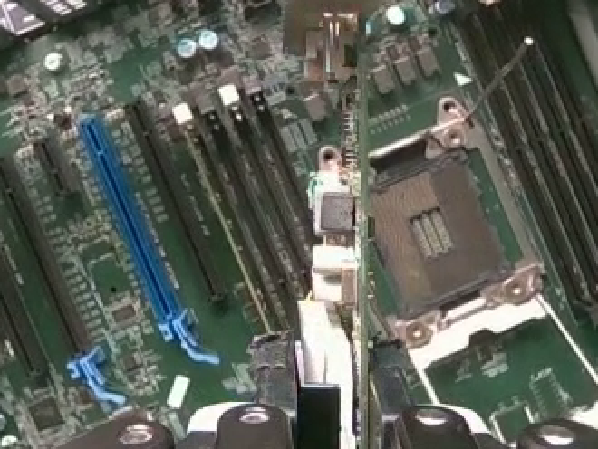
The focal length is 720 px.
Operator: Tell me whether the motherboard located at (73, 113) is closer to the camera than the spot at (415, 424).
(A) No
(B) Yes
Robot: (A)
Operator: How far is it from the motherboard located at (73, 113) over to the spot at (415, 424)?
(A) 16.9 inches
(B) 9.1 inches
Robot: (B)
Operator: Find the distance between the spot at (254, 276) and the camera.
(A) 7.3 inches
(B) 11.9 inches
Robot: (B)
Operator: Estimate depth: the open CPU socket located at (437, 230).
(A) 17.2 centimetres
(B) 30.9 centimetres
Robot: (B)
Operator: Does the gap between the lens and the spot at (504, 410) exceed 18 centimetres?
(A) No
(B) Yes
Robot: (B)
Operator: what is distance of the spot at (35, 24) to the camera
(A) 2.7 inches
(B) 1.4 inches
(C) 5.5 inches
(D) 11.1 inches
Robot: (D)
